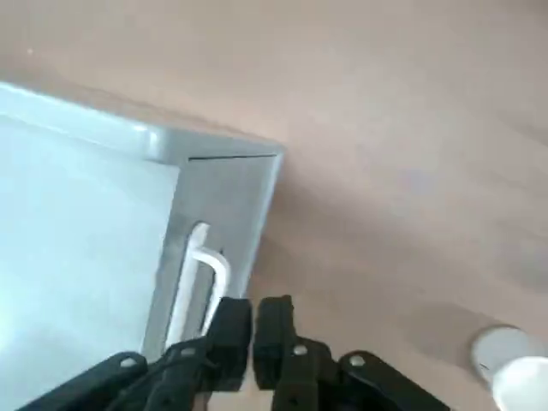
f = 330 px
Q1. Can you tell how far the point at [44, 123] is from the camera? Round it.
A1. 16 centimetres

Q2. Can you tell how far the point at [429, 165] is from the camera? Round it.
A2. 46 centimetres

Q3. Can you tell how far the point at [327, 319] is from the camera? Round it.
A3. 52 centimetres

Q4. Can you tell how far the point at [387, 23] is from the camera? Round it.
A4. 44 centimetres

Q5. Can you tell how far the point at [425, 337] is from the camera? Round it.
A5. 50 centimetres

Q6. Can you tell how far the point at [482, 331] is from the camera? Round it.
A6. 48 centimetres

